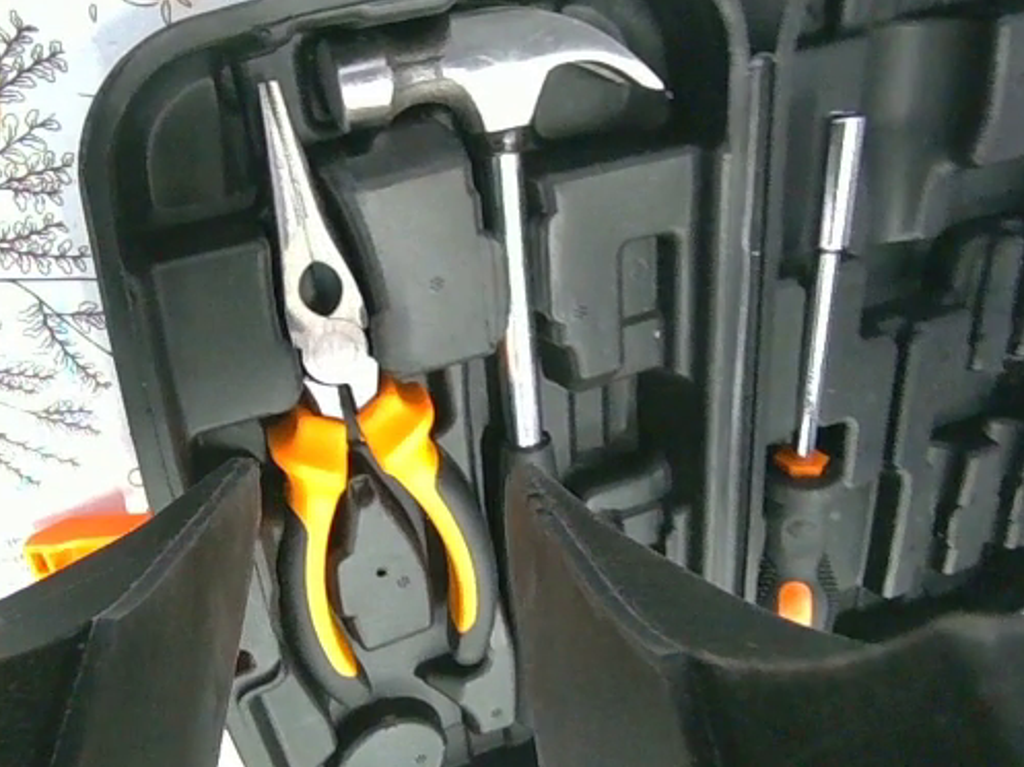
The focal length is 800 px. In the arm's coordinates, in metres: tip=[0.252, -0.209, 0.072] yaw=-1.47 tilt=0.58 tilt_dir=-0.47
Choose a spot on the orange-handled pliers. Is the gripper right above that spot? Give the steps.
Orange-handled pliers: at (390, 409)
Going straight down, the gripper lands at: (325, 398)
Offset right in the picture ≈ 0.016 m
Offset up in the picture ≈ -0.005 m
Picture right, in the arm's axes = (cos(yaw), sin(yaw)) = (cos(-1.47), sin(-1.47)) = (0.101, -0.995)
Picture up, in the arm's axes = (-sin(yaw), cos(yaw)) = (0.995, 0.101)
Move = offset right · picture right + offset up · picture up = 0.016 · (0.101, -0.995) + (-0.005) · (0.995, 0.101) = (-0.003, -0.016) m
Goal = tip + move = (0.252, -0.209) + (-0.003, -0.016) = (0.249, -0.225) m
Distance to move = √((-0.003)² + (-0.016)²) = 0.016 m
Lined up (within 0.02 m)? 0.016 < 0.02, so yes
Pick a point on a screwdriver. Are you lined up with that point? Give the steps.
Screwdriver: at (802, 471)
Going straight down, the gripper lands at: (325, 398)
Offset right in the picture ≈ 0.141 m
Offset up in the picture ≈ -0.042 m
Picture right, in the arm's axes = (cos(yaw), sin(yaw)) = (cos(-1.47), sin(-1.47)) = (0.101, -0.995)
Picture up, in the arm's axes = (-sin(yaw), cos(yaw)) = (0.995, 0.101)
Move = offset right · picture right + offset up · picture up = 0.141 · (0.101, -0.995) + (-0.042) · (0.995, 0.101) = (-0.028, -0.145) m
Goal = tip + move = (0.252, -0.209) + (-0.028, -0.145) = (0.224, -0.354) m
Distance to move = √((-0.028)² + (-0.145)²) = 0.148 m
Lined up (within 0.02 m)? 0.148 ≥ 0.02, so no
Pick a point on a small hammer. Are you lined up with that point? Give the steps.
Small hammer: at (487, 67)
Going straight down, the gripper lands at: (325, 398)
Offset right in the picture ≈ 0.036 m
Offset up in the picture ≈ 0.070 m
Picture right, in the arm's axes = (cos(yaw), sin(yaw)) = (cos(-1.47), sin(-1.47)) = (0.101, -0.995)
Picture up, in the arm's axes = (-sin(yaw), cos(yaw)) = (0.995, 0.101)
Move = offset right · picture right + offset up · picture up = 0.036 · (0.101, -0.995) + 0.070 · (0.995, 0.101) = (0.073, -0.029) m
Goal = tip + move = (0.252, -0.209) + (0.073, -0.029) = (0.325, -0.238) m
Distance to move = √(0.073² + (-0.029)²) = 0.079 m
Lined up (within 0.02 m)? 0.079 ≥ 0.02, so no
